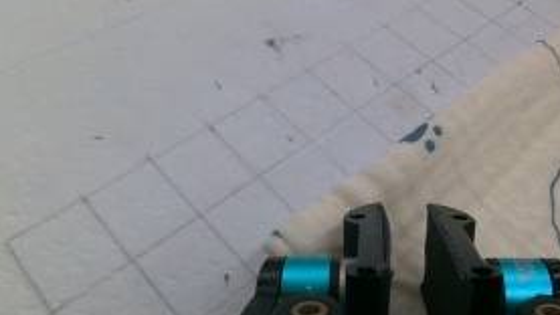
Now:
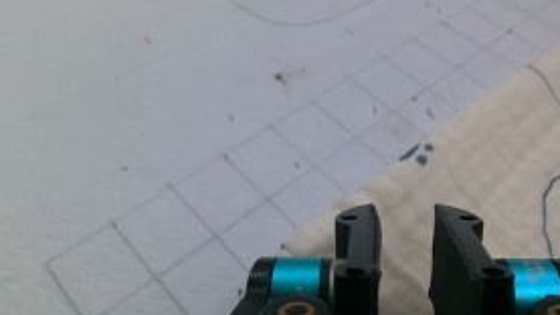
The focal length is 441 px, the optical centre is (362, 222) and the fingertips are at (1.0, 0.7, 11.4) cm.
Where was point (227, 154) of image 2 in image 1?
[213, 125]
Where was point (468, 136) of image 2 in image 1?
[476, 120]
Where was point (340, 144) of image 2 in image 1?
[338, 118]
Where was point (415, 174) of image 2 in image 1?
[421, 163]
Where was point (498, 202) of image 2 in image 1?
[502, 194]
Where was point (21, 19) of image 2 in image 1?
out of view
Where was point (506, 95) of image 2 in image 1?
[517, 75]
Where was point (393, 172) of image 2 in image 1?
[398, 160]
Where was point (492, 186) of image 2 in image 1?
[496, 177]
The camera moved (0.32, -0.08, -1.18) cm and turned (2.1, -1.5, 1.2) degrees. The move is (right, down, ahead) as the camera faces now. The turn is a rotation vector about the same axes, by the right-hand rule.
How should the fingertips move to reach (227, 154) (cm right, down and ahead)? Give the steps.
Same point in image 1: (213, 125)
Lens distortion: small
With the camera's turn undone = (213, 125) rotated by (-2.1, 1.5, -1.2) degrees = (225, 146)
Parallax in y = 146 - 154 = -8 px, too small to triangulate
Depth by eye ≈ 14.7 cm
Right of the camera = (x - centre x) * depth / focal length = (227 - 362) * 14.7 / 441 = -4.5 cm
Down from the camera = (y - centre y) * depth / focal length = (154 - 222) * 14.7 / 441 = -2.3 cm
Offset = (right, down, depth) - fingertips = (-4.5, -2.3, 14.7) - (1.0, 0.7, 11.4) = (-5.5, -3.0, 3.3) cm
Would closing now pinch that exact spot? no
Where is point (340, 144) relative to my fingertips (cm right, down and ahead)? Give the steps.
Same point in image 1: (338, 118)
Lens distortion: small, but the point shifts too little to triangulate reliably
Depth by eye ≈ 15.4 cm
Right of the camera = (x - centre x) * depth / focal length = (340 - 362) * 15.4 / 441 = -0.8 cm
Down from the camera = (y - centre y) * depth / focal length = (144 - 222) * 15.4 / 441 = -2.7 cm
Offset = (right, down, depth) - fingertips = (-0.8, -2.7, 15.4) - (1.0, 0.7, 11.4) = (-1.8, -3.4, 4.0) cm
Would closing now pinch that exact spot? no
